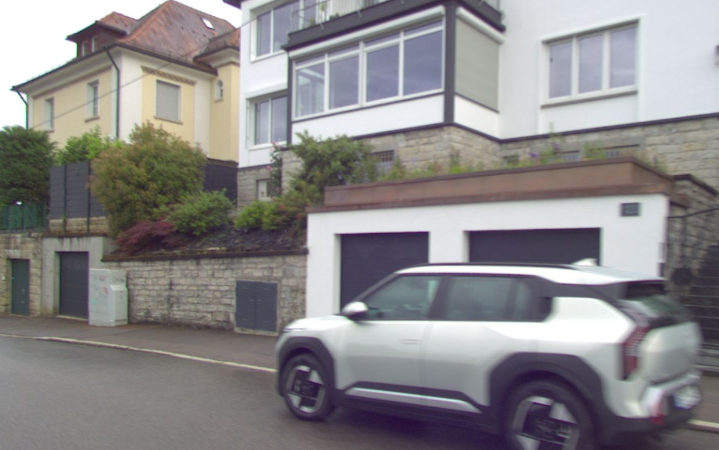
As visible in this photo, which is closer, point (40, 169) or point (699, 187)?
point (699, 187)

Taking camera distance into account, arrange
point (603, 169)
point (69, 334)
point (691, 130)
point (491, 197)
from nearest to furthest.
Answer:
point (603, 169)
point (491, 197)
point (691, 130)
point (69, 334)

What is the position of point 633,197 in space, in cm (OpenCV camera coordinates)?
(395, -39, 822)

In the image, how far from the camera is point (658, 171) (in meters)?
9.54

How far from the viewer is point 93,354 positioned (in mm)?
12139

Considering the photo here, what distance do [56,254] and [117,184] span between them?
18.1 ft

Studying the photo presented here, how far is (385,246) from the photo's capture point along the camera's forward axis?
11.5 meters

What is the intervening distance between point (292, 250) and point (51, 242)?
12424 millimetres

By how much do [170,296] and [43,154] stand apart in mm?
13316

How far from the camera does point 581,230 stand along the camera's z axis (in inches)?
349

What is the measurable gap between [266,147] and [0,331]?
33.4 ft

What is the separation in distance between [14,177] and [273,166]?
11.8 meters

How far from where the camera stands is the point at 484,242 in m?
10.0

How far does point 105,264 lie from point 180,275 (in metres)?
4.22

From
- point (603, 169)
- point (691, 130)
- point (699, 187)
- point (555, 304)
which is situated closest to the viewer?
point (555, 304)

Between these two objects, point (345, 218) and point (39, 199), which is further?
point (39, 199)

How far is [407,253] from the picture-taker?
11.2m

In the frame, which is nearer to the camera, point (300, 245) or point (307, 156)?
point (300, 245)

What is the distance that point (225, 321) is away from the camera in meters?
14.4

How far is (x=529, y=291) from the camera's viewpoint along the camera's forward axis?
15.0ft

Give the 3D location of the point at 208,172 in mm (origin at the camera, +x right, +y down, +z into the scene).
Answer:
(-5406, -1814, 21612)

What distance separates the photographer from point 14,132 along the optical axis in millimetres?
25590

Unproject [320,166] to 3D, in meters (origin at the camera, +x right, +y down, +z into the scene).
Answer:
(-0.91, -1.34, 14.17)
